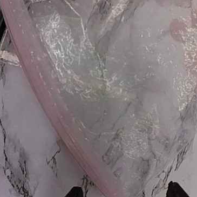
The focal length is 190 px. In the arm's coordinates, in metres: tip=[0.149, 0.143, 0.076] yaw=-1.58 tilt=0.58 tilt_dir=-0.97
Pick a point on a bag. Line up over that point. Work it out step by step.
Bag: pixel (131, 70)
Going straight down, the gripper lands at: (87, 155)
Error right in the image ~ 0.046 m
Error up in the image ~ 0.068 m
Image right, in the arm's axes = (cos(yaw), sin(yaw)) = (cos(-1.58), sin(-1.58)) = (-0.009, -1.000)
Image up, in the arm's axes = (-sin(yaw), cos(yaw)) = (1.000, -0.009)
Move = error right * image right + error up * image up = 0.046 * (-0.009, -1.000) + 0.068 * (1.000, -0.009) = (0.068, -0.047) m
Goal = tip + move = (0.149, 0.143) + (0.068, -0.047) = (0.217, 0.096) m
Distance to move = sqrt(0.068**2 + (-0.047)**2) = 0.083 m
Already lined up (within 0.02 m)? 0.083 >= 0.02, so no
